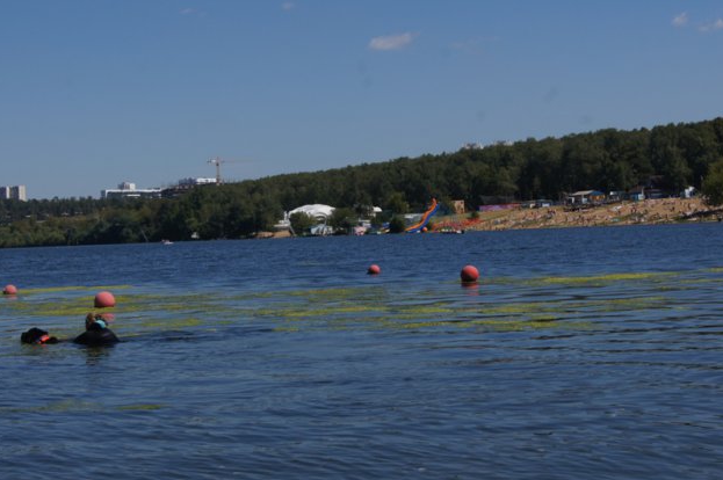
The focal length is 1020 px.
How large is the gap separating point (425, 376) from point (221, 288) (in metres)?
39.9

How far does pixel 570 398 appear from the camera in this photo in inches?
720

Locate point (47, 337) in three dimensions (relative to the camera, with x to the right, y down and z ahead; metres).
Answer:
(-9.63, 3.00, 31.30)

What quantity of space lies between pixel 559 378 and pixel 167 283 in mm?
51919

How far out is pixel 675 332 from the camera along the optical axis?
27.1 m

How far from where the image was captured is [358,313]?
37.6 meters

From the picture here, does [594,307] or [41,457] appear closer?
[41,457]

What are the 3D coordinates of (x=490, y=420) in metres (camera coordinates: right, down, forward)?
(2.12, 2.97, 16.83)

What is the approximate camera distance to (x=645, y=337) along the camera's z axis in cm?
2611

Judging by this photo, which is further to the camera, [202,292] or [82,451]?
[202,292]

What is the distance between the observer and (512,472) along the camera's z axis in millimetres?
13751

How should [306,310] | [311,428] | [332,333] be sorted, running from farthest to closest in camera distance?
[306,310] → [332,333] → [311,428]

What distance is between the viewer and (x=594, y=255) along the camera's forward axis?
254 ft

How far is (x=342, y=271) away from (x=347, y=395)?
53.6 meters

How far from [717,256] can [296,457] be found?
5689 centimetres

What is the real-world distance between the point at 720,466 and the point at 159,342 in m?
20.4

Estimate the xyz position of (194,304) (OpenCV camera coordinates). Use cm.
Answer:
(-772, 297, 4715)

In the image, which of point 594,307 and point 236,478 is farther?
point 594,307

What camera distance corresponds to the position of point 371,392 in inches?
784

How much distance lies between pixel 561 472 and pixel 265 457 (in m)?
4.37

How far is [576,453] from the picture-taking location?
569 inches

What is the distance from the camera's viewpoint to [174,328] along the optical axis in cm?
3492

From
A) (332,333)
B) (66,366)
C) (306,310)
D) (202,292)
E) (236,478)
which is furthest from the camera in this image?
(202,292)
